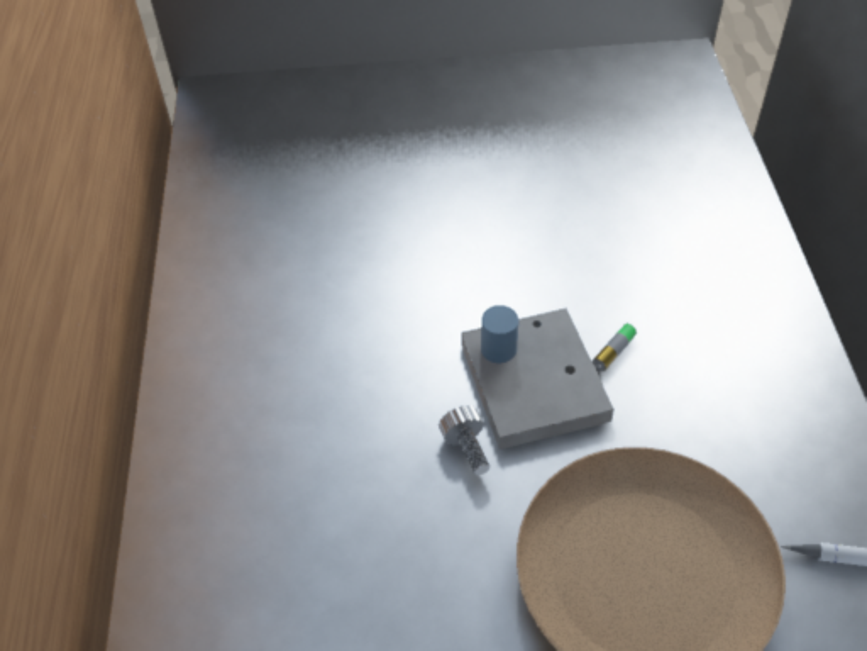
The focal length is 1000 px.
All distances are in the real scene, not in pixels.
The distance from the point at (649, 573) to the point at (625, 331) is 12 inches.
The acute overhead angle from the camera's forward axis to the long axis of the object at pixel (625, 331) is 42°.
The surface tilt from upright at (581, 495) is 68°.
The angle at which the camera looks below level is 51°.
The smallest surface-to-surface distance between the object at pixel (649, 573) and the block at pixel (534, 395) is 2 inches.
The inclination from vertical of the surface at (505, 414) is 90°.
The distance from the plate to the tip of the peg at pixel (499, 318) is 2 inches.
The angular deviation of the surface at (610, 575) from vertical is 90°.
